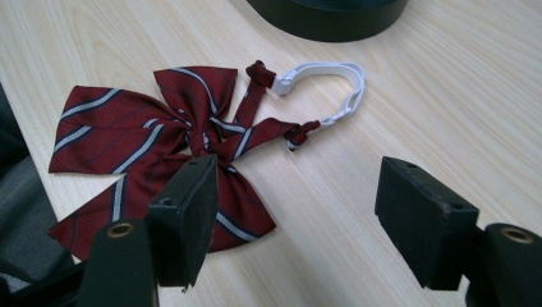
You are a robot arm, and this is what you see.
1. I need to know which is nearer the camera, the strap at 358,85 or the point at 220,160.
the point at 220,160
2. Depth difference? the point at 170,37 vs. the point at 205,123. (in cm)
about 4.7 cm
3. What's nearer the camera in this picture, the point at 307,124 or the point at 308,70?
the point at 307,124
4. What is the distance between the camera and the point at 220,82, in cm?
about 20.1 cm
5. Estimate how far from the lens the point at 462,109 is. (in cm)
about 20.8 cm
